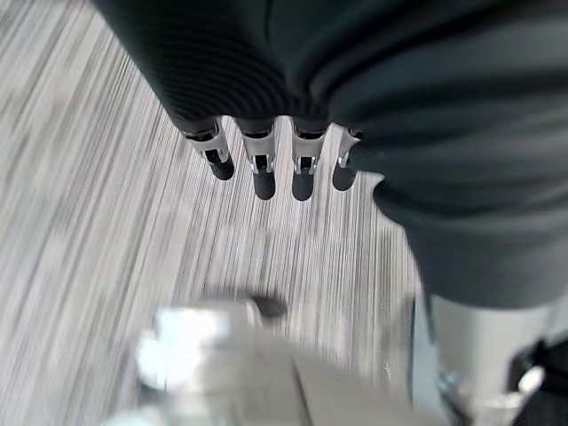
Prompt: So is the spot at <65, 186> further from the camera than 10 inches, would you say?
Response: yes

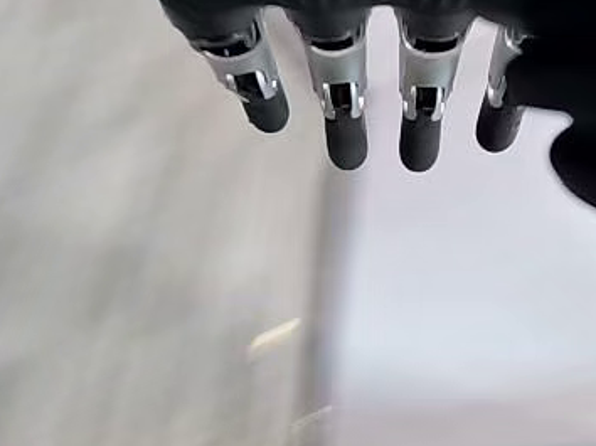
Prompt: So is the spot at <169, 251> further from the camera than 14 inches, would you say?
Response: yes

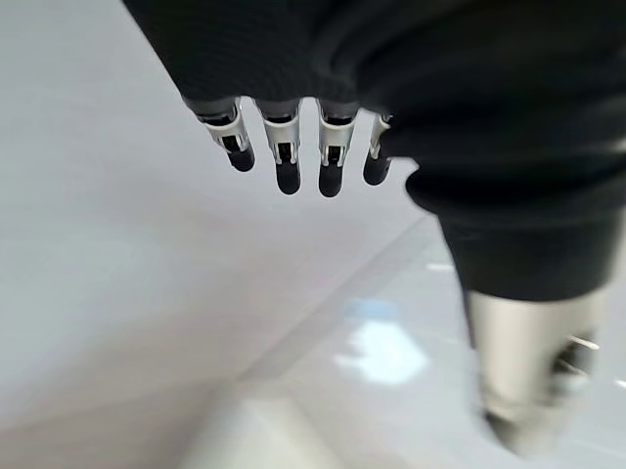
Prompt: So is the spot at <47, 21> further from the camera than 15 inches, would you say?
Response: yes

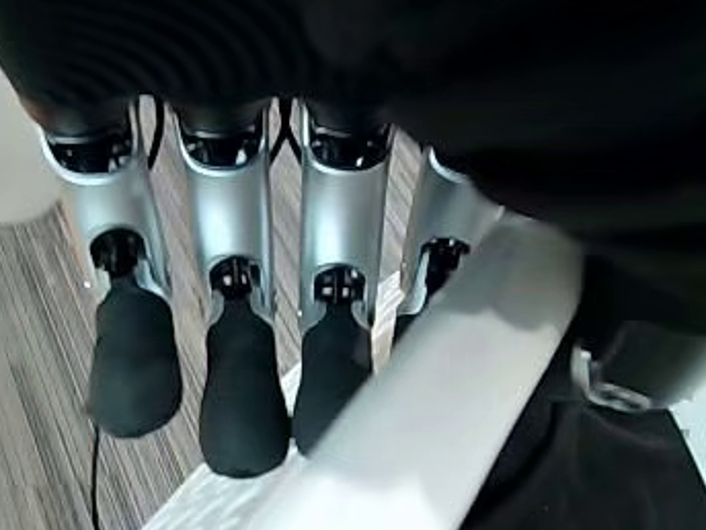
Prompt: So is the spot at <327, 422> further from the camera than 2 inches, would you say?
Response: yes

